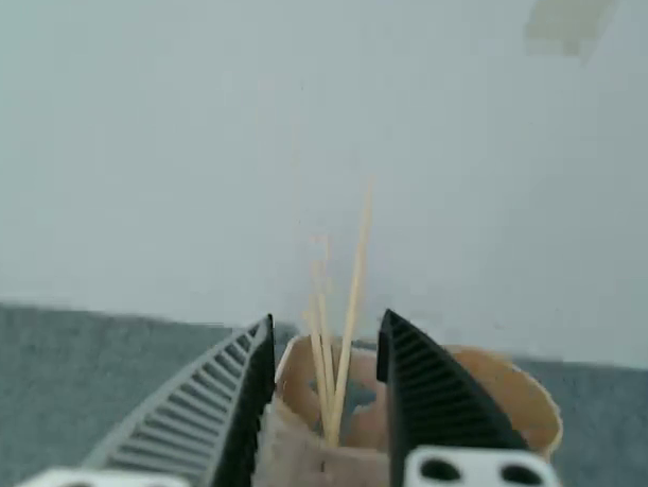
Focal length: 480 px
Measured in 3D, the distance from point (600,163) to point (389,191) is 192 millimetres.
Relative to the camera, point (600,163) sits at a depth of 435 millimetres.
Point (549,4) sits 361 millimetres from the camera.
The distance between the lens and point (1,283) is 494 millimetres.
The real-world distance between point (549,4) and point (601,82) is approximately 84 millimetres.
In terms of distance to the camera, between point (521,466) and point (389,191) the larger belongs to point (389,191).
